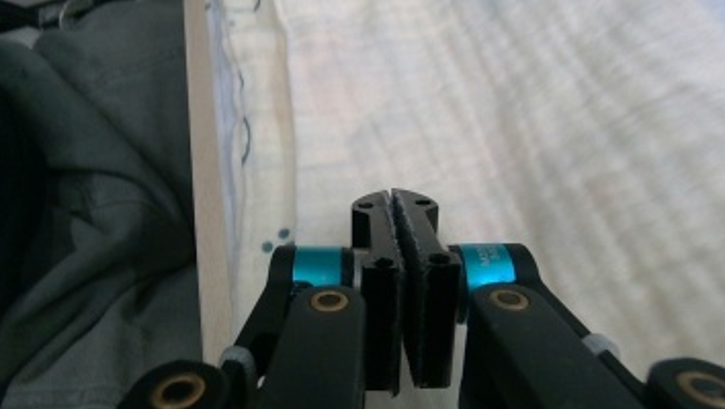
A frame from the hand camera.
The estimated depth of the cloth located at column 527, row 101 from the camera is 14.2 centimeters.
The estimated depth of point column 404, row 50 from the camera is 16.1 centimeters.
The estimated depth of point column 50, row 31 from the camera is 32.0 centimeters.
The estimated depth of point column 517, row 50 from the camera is 15.3 centimeters.
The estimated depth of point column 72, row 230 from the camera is 23.7 centimeters.
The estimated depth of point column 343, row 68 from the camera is 16.1 centimeters.
